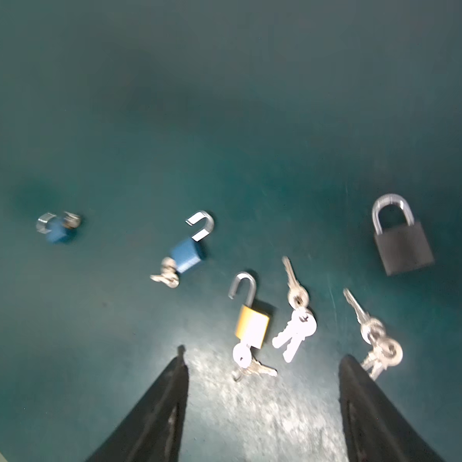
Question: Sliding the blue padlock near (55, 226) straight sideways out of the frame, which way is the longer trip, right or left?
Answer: Right

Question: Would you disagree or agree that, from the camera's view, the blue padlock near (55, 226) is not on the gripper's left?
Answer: Disagree

